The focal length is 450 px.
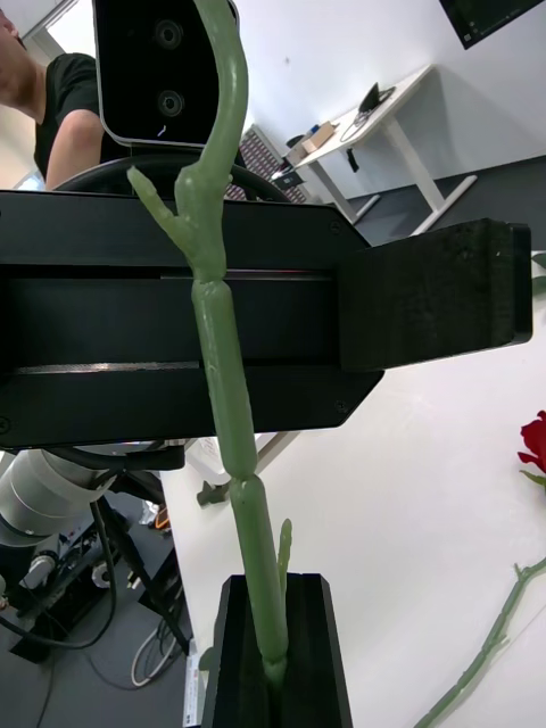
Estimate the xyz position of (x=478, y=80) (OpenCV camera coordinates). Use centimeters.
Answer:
(105.8, -143.5, 221.9)

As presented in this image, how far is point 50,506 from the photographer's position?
0.365 m

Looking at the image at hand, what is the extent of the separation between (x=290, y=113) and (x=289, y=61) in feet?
1.643

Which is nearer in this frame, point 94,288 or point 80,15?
point 94,288

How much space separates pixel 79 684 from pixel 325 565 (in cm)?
206.0

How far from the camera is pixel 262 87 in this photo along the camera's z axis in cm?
362.0

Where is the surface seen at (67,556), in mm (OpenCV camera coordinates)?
(-1142, 1094, 2535)

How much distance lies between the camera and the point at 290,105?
11.671 ft

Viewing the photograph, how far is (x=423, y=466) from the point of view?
0.519 meters

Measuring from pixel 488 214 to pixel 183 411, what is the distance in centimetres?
262.6

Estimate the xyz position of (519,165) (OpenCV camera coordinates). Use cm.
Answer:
(139.6, -111.1, 245.2)

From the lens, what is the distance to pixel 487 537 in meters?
0.411

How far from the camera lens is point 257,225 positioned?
122 mm

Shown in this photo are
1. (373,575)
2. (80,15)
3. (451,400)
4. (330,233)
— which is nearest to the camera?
(330,233)

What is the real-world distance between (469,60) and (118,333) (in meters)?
2.751

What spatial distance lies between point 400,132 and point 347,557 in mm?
2610

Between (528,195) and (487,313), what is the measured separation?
256.6 centimetres

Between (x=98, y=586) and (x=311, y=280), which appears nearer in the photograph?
(x=311, y=280)

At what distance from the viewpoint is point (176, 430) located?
0.122 m

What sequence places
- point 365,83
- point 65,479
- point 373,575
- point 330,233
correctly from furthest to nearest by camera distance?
point 365,83 → point 373,575 → point 65,479 → point 330,233

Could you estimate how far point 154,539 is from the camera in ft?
6.808

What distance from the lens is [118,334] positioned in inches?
4.58

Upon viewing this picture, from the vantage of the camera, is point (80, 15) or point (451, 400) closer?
point (451, 400)
